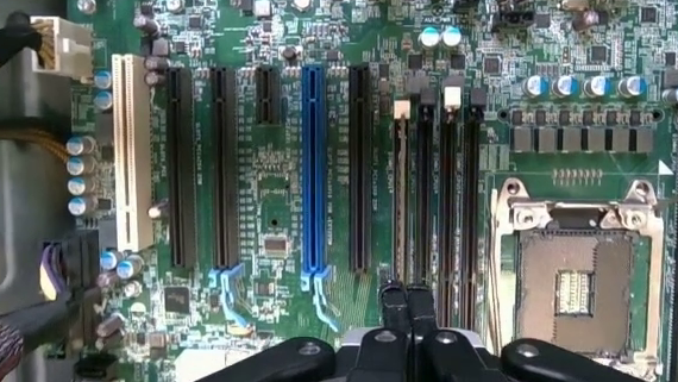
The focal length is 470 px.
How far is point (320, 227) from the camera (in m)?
0.207
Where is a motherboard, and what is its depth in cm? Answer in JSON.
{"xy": [300, 141], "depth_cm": 21.2}
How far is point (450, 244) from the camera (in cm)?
20.8
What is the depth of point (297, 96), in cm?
21.1
